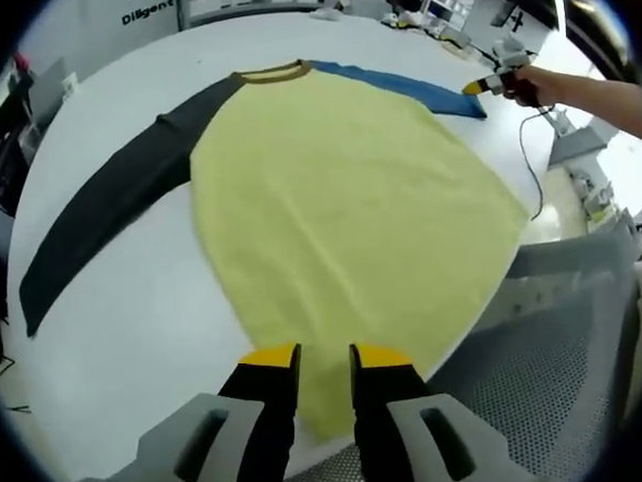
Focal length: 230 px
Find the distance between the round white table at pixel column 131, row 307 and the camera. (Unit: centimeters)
13.0 cm
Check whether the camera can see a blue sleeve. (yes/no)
yes
